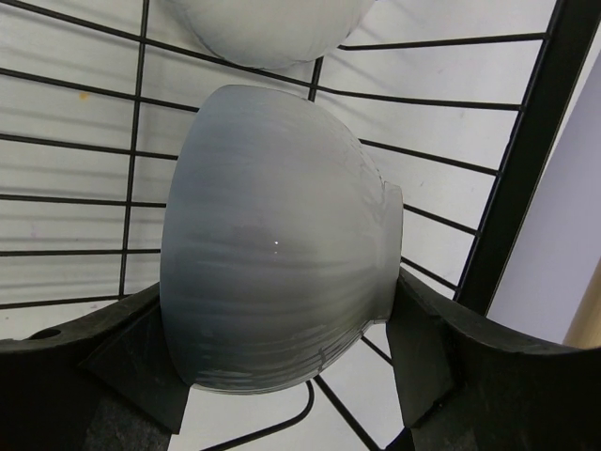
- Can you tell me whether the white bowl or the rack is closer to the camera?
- The white bowl
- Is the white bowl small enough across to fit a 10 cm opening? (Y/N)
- Y
